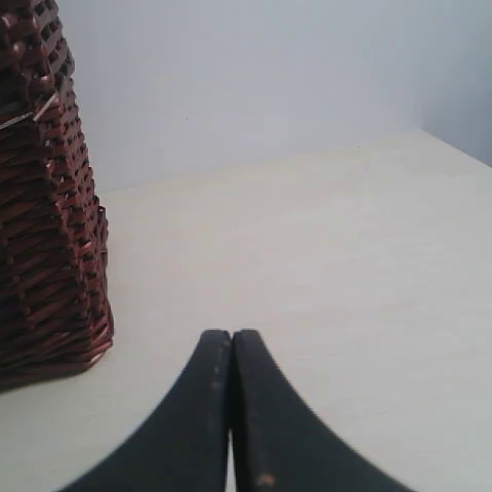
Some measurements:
Q: With respect to the gripper, is the basket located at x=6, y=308 located on the left or on the right?
A: The basket? left.
Q: how far ahead along the gripper direction is the basket
Roughly is fine.
A: Close to 197 mm.
